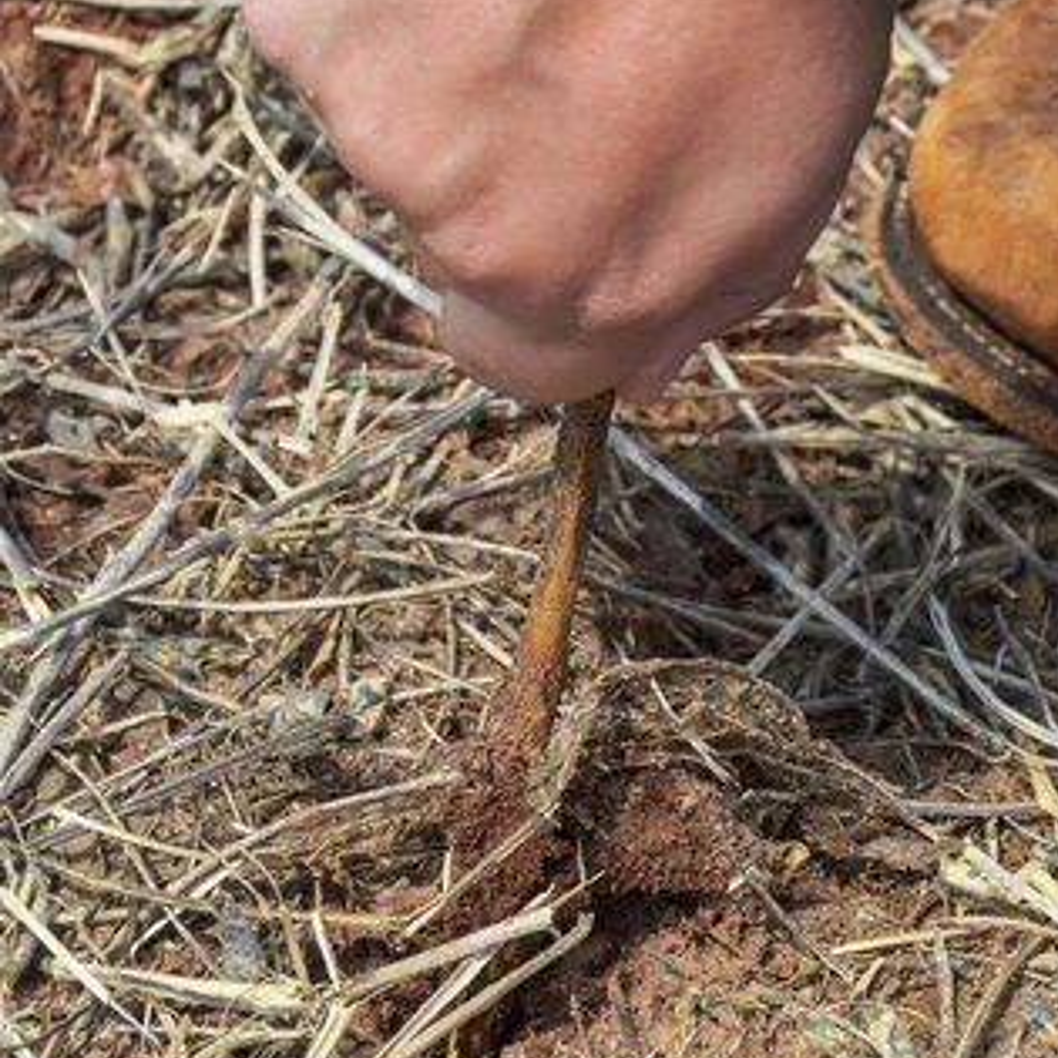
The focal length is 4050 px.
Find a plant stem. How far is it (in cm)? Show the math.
Pixel: (555, 586)
Opposite edges: (518, 757), (606, 391)
Span in pixels = sqrt((606 - 518)^2 + (757 - 391)^2) = 376 px
Physical span: about 5.7 cm
Distance from the camera = focal length * physical span / span in pixels = 4050 * 5.7 / 376 = 61.4 cm
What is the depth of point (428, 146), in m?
0.497
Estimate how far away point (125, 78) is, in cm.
78.9
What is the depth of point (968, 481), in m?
0.730
